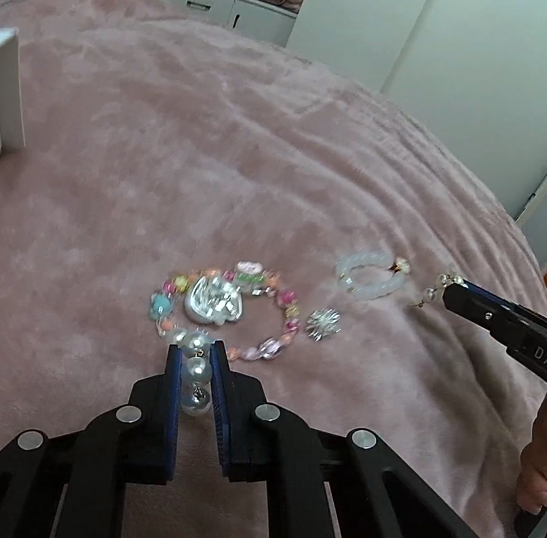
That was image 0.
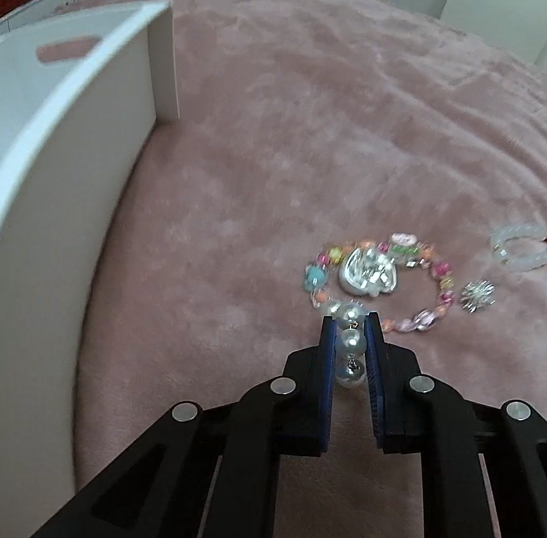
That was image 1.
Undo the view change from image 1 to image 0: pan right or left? Left.
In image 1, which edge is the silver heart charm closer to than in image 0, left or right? Right.
